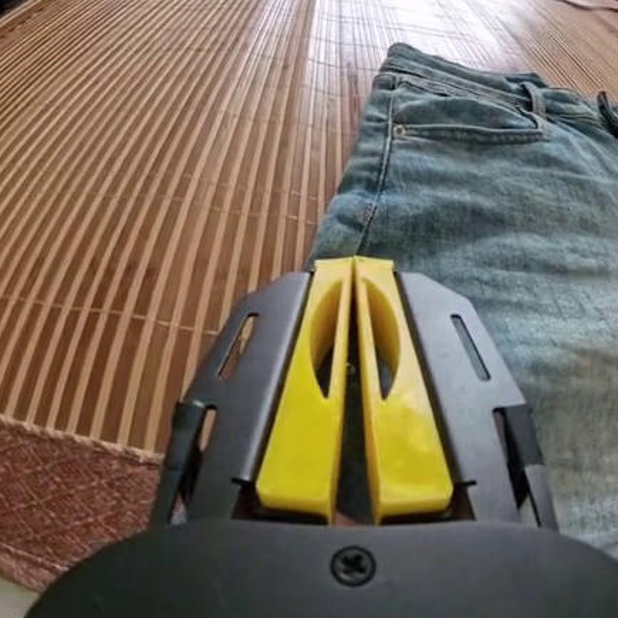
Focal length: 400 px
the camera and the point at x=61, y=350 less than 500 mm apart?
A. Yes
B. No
A
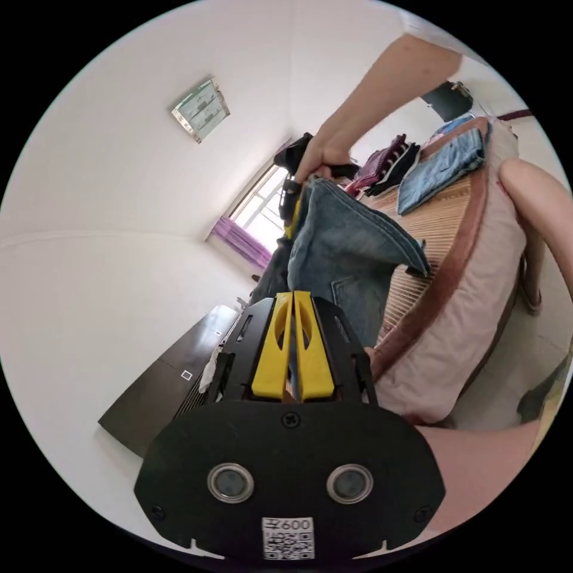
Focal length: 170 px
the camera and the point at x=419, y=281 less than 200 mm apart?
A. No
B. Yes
A
